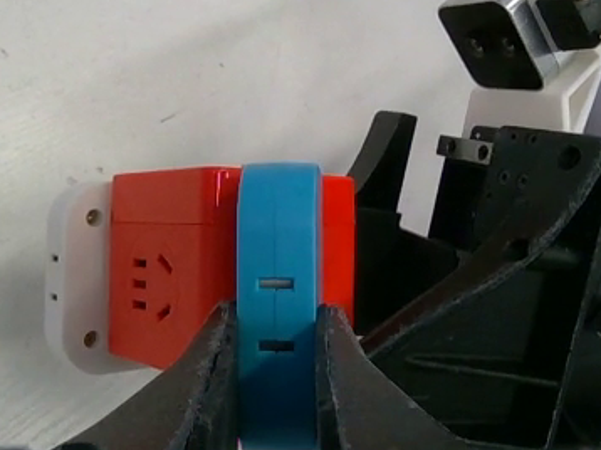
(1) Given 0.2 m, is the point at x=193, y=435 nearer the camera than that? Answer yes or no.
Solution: yes
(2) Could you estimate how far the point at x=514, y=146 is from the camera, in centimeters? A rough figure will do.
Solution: 23
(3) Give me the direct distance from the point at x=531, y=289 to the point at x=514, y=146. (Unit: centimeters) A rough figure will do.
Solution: 6
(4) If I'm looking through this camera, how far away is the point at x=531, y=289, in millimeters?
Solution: 200
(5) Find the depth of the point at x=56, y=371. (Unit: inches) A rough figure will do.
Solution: 11
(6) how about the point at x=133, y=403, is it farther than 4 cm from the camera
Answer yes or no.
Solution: yes
